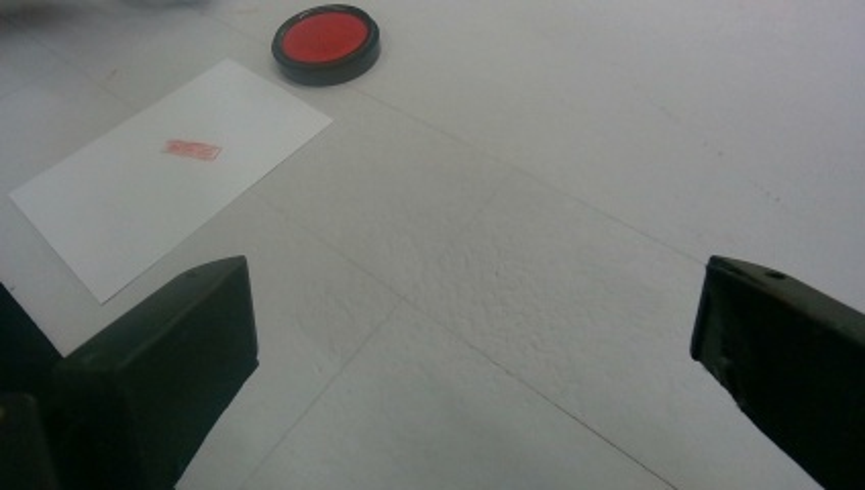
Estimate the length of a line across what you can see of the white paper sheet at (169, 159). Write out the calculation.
Physical span ~ 14.8 cm
Opposite edges: (55, 250), (268, 81)
Apparent span = sqrt((268 - 55)**2 + (250 - 81)**2) = 272 px
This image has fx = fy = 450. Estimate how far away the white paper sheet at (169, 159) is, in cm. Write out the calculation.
Distance = focal length * physical span / apparent span = 450 * 14.8 / 272 = 24.5 cm
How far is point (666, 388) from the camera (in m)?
0.170
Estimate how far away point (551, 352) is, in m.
0.180
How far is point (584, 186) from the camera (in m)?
0.224
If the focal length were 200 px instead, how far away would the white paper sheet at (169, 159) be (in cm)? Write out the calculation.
Distance = focal length * physical span / apparent span = 200 * 14.8 / 272 = 10.9 cm
